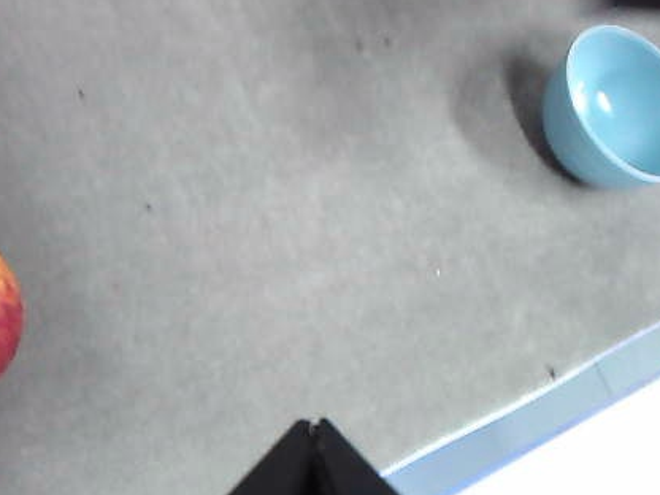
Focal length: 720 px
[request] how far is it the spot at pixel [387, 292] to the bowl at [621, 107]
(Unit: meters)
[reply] Somewhere around 0.27 meters.
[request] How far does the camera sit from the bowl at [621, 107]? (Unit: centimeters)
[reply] Roughly 57 centimeters from the viewpoint.
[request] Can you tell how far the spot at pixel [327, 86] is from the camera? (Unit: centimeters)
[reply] Roughly 48 centimeters.
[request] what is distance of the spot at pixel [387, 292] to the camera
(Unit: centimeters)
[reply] Roughly 44 centimeters.
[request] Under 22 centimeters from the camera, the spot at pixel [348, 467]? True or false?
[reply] True.
